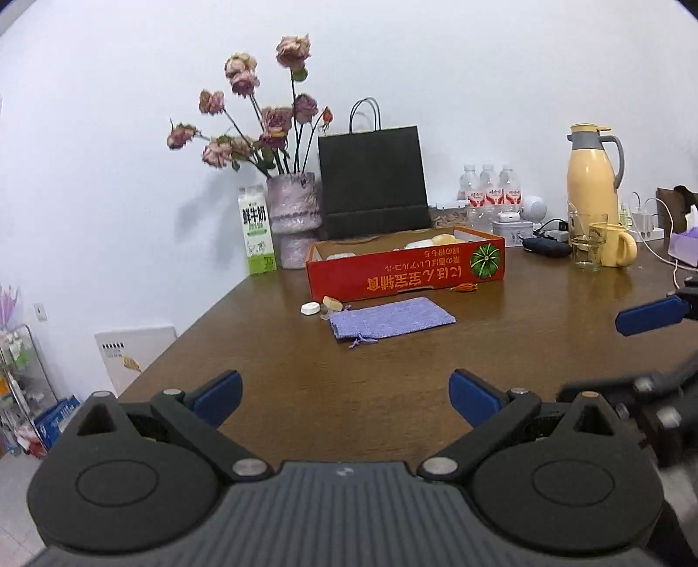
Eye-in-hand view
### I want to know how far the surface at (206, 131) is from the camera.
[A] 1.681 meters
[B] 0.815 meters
B

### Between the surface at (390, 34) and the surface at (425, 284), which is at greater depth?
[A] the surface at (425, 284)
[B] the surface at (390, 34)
B

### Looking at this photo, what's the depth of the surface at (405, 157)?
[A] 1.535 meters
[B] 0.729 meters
B

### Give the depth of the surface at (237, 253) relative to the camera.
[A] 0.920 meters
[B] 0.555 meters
A

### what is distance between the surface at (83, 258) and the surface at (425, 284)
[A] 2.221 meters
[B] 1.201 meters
B

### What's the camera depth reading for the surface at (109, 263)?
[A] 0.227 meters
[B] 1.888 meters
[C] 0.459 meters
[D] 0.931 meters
D

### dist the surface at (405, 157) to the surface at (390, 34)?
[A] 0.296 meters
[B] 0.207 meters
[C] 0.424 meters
C

